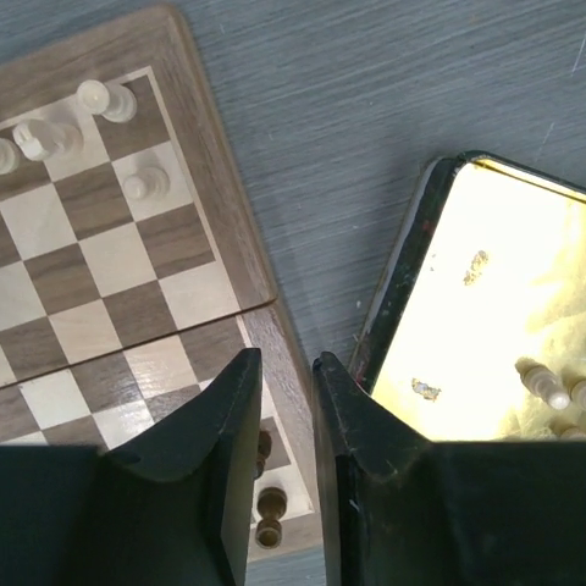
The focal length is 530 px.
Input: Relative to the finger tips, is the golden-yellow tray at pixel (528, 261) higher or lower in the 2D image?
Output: higher
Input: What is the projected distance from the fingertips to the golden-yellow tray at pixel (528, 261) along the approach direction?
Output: 10.9 cm
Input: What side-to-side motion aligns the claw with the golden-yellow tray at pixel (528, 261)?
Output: 12.5 cm to the right
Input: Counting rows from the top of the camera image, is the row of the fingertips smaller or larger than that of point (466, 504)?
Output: smaller
